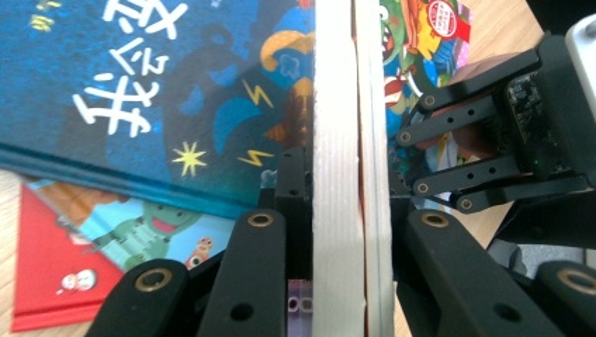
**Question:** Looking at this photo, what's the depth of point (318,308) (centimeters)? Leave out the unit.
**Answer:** 6.8

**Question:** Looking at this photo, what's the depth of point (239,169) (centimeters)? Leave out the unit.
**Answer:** 16.8

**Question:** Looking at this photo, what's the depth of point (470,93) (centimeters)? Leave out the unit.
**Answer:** 16.1

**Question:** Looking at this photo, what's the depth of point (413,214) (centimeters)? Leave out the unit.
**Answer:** 7.6

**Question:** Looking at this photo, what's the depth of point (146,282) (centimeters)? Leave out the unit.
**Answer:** 5.9

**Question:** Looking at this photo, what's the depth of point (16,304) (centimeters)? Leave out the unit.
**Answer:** 13.9

